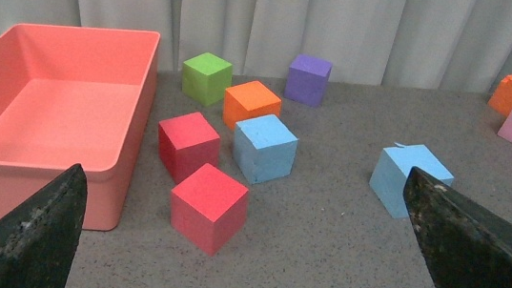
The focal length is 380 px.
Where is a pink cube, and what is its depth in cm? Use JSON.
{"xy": [211, 199], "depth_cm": 38.9}
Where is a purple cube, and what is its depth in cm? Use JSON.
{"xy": [308, 71], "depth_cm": 63.4}
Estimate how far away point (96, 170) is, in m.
0.35
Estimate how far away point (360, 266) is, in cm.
39.9
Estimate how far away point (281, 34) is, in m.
0.68
